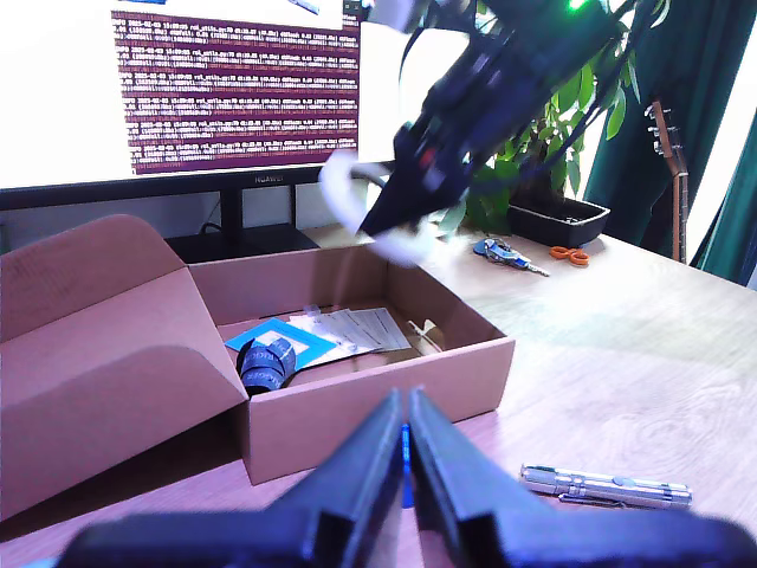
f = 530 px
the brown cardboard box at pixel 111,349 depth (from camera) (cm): 37.8
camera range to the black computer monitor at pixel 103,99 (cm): 44.0
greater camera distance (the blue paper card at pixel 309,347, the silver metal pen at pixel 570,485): blue paper card
